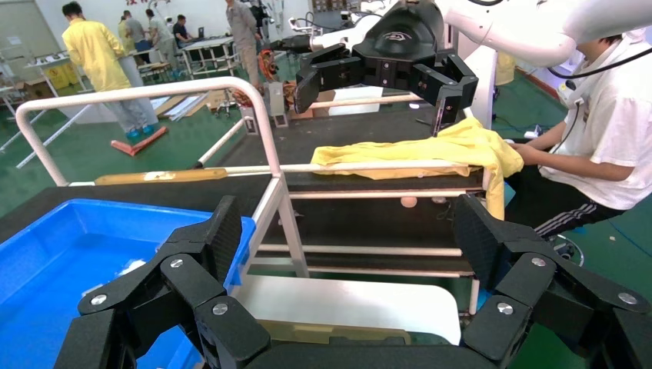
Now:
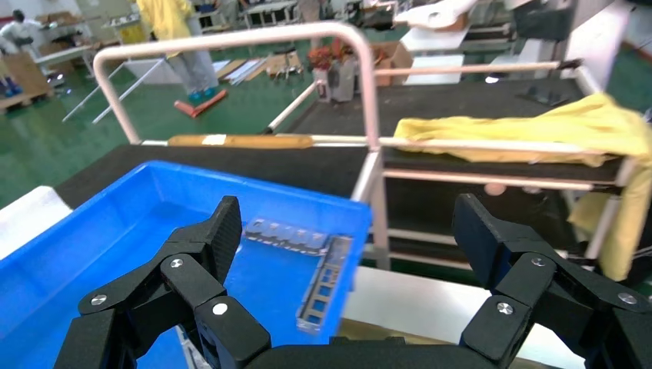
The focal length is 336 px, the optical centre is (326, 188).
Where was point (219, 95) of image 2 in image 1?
[159, 132]
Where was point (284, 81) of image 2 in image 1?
[225, 115]
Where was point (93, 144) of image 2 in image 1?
[18, 190]
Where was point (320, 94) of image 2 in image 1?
[248, 128]
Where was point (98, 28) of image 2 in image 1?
[20, 67]
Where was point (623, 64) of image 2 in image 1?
[519, 88]
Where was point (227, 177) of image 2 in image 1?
[139, 207]
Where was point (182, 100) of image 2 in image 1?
[119, 139]
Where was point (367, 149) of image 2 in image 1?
[271, 176]
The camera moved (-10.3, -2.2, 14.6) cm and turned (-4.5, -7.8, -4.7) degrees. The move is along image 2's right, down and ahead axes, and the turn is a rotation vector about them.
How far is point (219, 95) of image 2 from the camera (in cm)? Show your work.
Match in image 1: (159, 132)
Lens distortion: small
With the camera's turn undone = (159, 132) rotated by (4.5, 7.8, 4.7) degrees = (216, 97)
Disparity in x = 216 - 219 = -3 px, too small to triangulate
Depth by eye ≈ 456.8 cm
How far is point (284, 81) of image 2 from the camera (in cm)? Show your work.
Match in image 1: (225, 115)
Lens distortion: small
With the camera's turn undone = (225, 115) rotated by (4.5, 7.8, 4.7) degrees = (279, 83)
Disparity in x = 279 - 284 = -5 px, too small to triangulate
Depth by eye ≈ 496.7 cm
